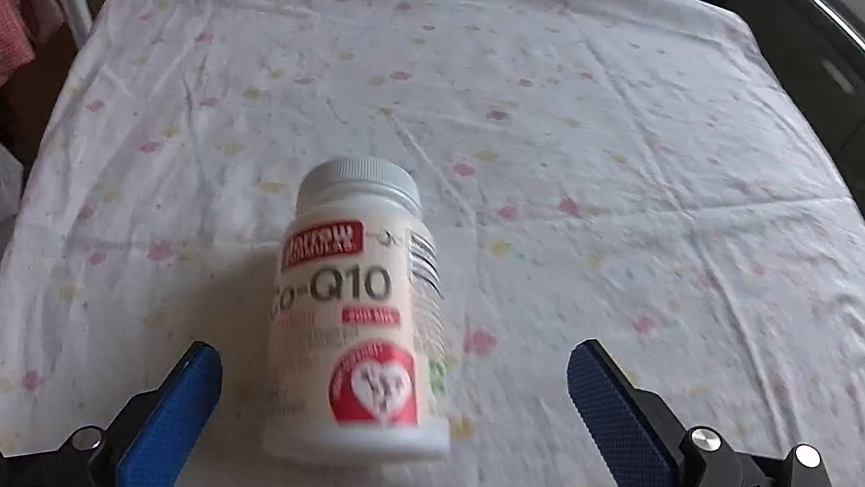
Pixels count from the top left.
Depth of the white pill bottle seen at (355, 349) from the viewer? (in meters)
Around 0.090 meters
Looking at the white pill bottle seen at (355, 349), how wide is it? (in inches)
Around 1.7 inches
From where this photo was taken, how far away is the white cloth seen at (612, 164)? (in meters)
Around 0.194 meters
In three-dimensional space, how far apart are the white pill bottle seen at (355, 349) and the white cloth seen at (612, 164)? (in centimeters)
Around 16.8 centimeters
